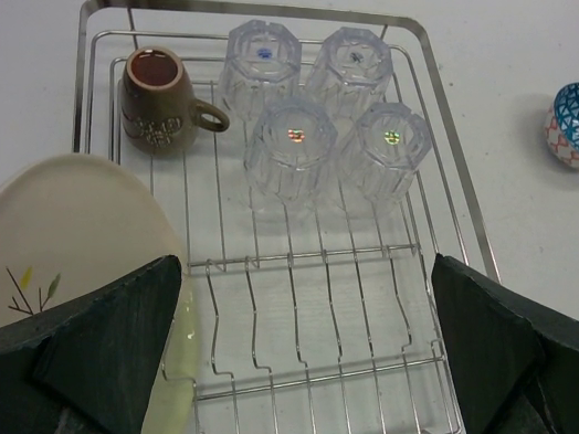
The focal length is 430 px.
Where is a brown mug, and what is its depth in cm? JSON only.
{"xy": [156, 99], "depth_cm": 33.1}
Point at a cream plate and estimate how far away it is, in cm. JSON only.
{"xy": [65, 233], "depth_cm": 23.7}
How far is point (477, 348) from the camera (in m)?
0.10
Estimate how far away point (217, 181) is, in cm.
42.7
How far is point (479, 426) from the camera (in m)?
0.10
